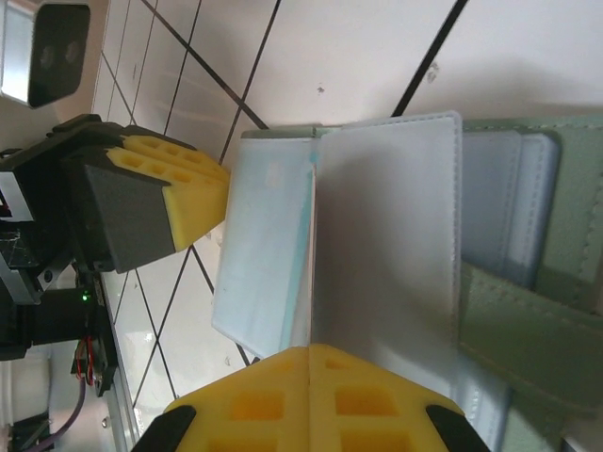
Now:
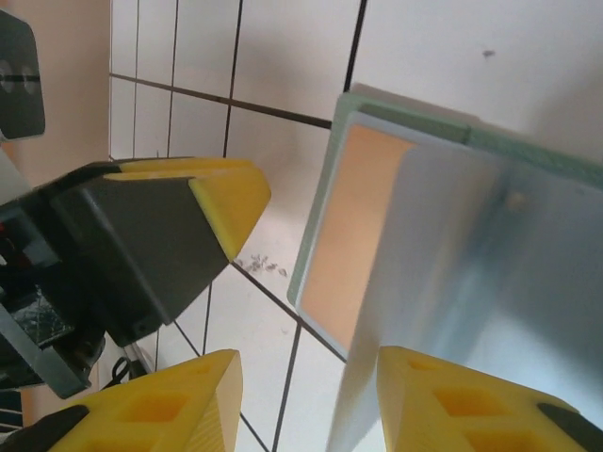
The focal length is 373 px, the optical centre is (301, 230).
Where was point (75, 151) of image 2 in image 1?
hidden
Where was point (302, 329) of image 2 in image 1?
[191, 250]
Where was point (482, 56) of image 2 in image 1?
[317, 91]
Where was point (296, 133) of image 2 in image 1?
[218, 96]
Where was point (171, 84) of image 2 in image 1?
[155, 7]
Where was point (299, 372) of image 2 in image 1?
[183, 281]
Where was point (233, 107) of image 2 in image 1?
[188, 53]
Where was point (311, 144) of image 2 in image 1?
[224, 110]
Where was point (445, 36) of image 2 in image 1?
[306, 64]
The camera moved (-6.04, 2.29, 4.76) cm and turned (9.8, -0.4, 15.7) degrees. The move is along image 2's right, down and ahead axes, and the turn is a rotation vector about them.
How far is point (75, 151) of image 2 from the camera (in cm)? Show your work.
Match in image 1: hidden, so can't triangulate
Depth ≈ 49.7 cm
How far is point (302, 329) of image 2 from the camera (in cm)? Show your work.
Match in image 1: (191, 250)
Lens distortion: small
Without the rotation = (191, 250) rotated by (-9.8, 0.4, -15.7) degrees = (209, 344)
Parallax in x = 209 - 302 = -93 px
Pixels from centre = 209 - 301 = -92 px
Depth = (focal length * move right - pixels from centre * move ahead) / parallax = (373 * (-6.04) - (-92) * 4.76) / (-93) = (-2252.92 - (-437.92)) / (-93) = -1815 / (-93) = 19.5 cm
